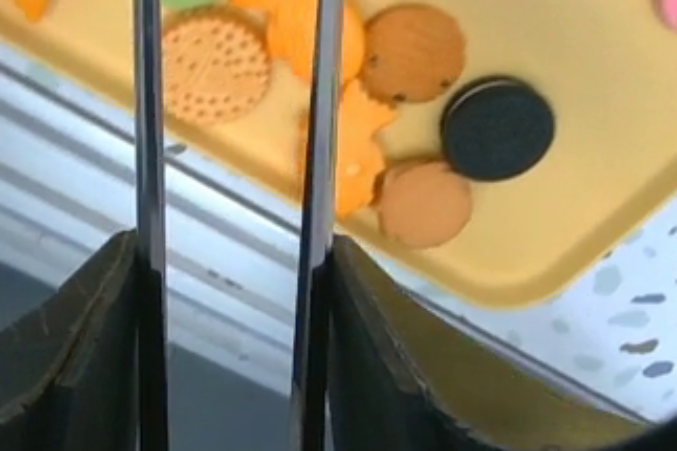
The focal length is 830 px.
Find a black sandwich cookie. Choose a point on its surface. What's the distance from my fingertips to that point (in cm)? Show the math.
Where the fingertips would meet: pixel (235, 255), depth ≈ 14.9 cm
Black sandwich cookie: pixel (499, 126), depth ≈ 33.2 cm
Forward = object depth - fingertip depth = 33.2 - 14.9 = 18.3 cm
Right of the fingertips ≈ 10.5 cm
Down from the fingertips ≈ -2.9 cm
Straight-line distance = √(forward² + right² + down²) = √(18.3² + 10.5² + (-2.9)²) = 21.3 cm
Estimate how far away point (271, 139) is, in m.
0.35
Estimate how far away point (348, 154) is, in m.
0.34
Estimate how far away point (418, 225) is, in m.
0.35
